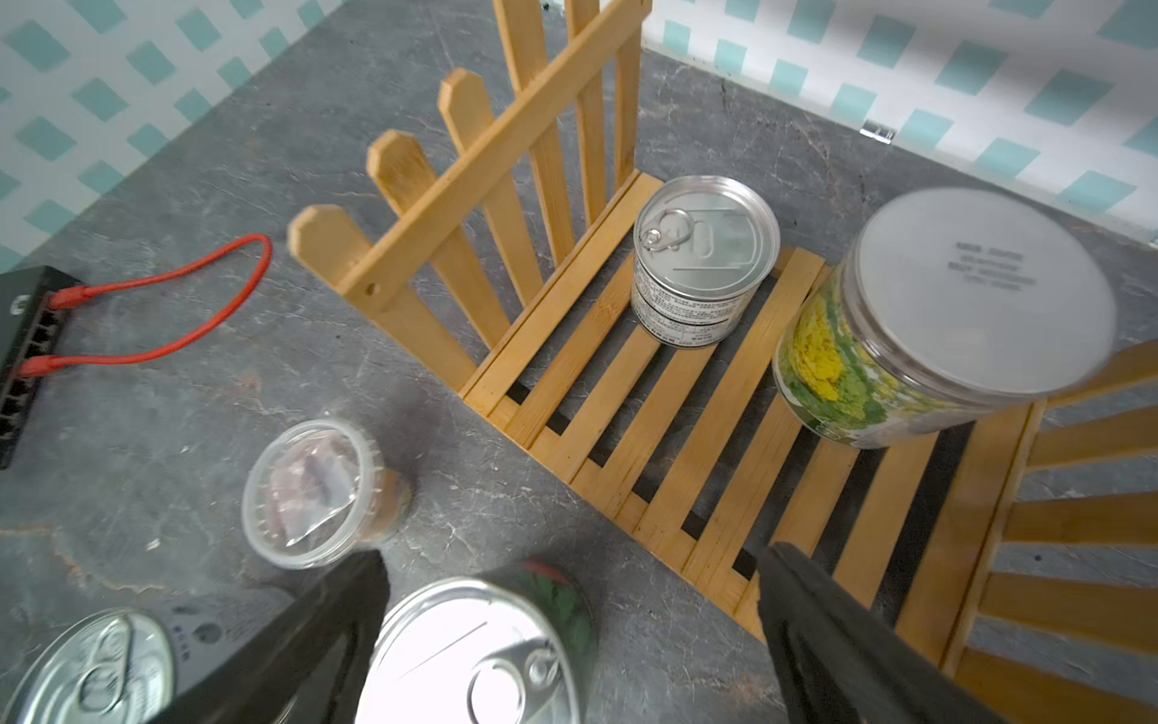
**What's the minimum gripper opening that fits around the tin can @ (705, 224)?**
That'd be about 7.2 cm.

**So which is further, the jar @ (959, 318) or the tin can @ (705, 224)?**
The tin can.

